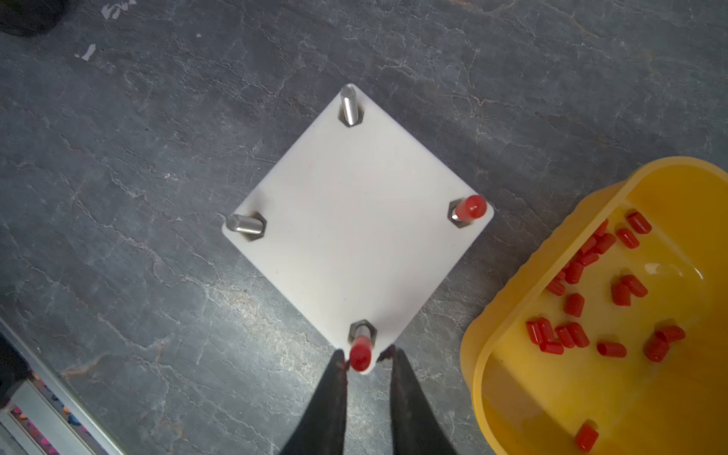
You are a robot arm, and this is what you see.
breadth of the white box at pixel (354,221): 10.6 centimeters
